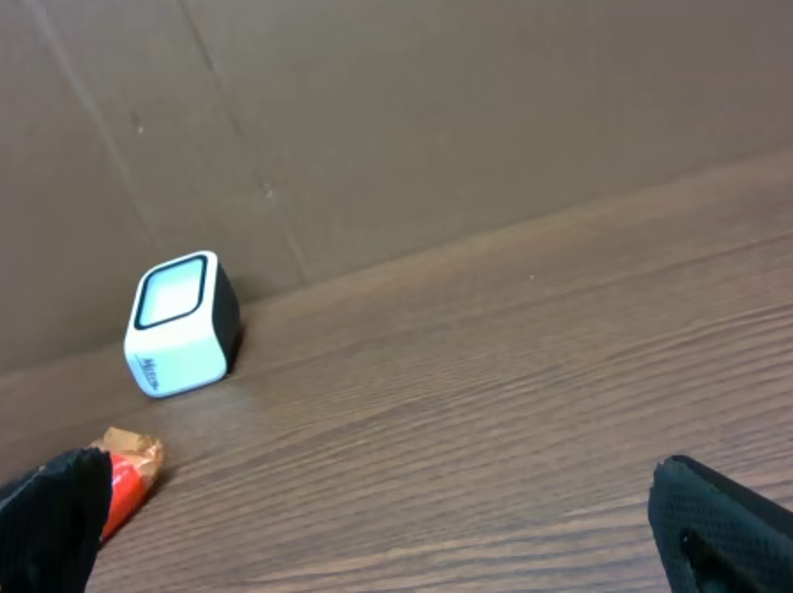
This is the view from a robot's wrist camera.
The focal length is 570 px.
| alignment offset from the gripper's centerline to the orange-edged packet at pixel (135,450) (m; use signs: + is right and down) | (-0.189, 0.234) |
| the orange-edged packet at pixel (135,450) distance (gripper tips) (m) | 0.403 |
